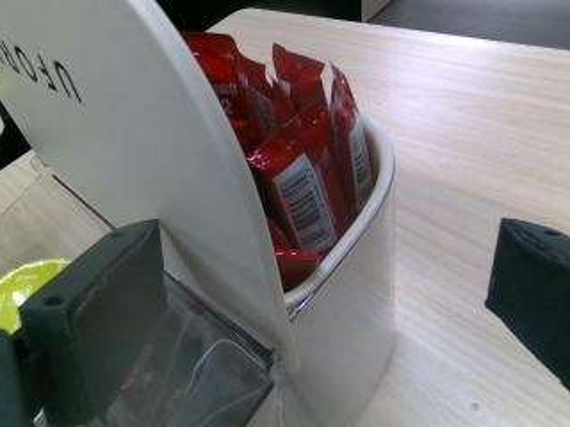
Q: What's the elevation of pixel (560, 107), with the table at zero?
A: 0.0 inches
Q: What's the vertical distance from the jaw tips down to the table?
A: 5.0 inches
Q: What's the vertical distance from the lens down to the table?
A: 8.5 inches
